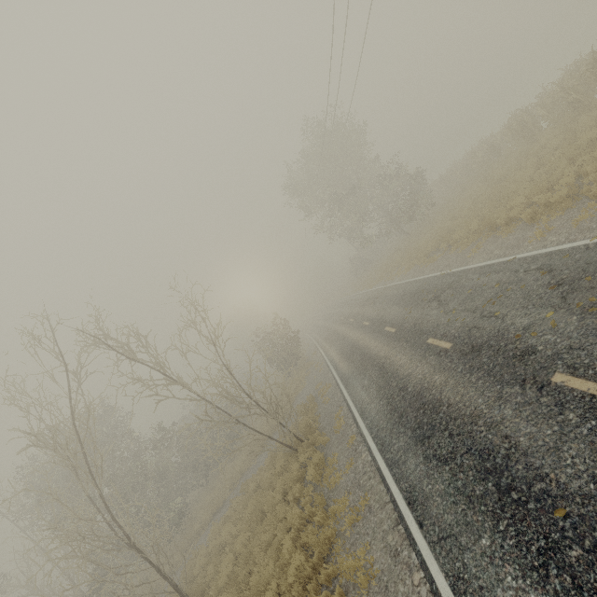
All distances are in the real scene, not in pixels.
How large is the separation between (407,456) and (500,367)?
9.43 feet

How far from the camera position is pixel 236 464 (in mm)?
21578

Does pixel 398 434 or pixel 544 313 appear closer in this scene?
pixel 544 313

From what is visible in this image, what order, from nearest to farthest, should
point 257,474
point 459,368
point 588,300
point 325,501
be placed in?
point 588,300 → point 459,368 → point 325,501 → point 257,474

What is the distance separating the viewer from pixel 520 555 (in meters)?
3.76

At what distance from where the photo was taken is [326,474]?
998cm

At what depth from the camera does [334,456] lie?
1037cm

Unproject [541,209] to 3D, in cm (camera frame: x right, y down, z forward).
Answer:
(833, -305, 1023)

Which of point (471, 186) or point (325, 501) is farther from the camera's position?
point (471, 186)

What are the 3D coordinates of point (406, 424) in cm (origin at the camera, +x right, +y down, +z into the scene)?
(281, 330, 780)

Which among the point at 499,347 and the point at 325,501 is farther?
the point at 325,501

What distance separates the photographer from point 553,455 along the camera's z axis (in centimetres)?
421

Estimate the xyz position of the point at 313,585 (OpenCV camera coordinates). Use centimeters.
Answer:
(34, 632, 657)

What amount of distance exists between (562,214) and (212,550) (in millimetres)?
18513

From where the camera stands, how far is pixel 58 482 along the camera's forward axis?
1942 cm

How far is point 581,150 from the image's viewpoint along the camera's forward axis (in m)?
10.4

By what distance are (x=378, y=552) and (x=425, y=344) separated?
5.96 metres

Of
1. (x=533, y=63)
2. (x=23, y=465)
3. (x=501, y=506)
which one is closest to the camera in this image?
(x=501, y=506)

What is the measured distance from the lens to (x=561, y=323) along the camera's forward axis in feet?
19.0

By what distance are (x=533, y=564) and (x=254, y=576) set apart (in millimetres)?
8252

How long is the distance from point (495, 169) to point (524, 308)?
1702cm

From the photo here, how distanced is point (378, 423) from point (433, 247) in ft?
43.0
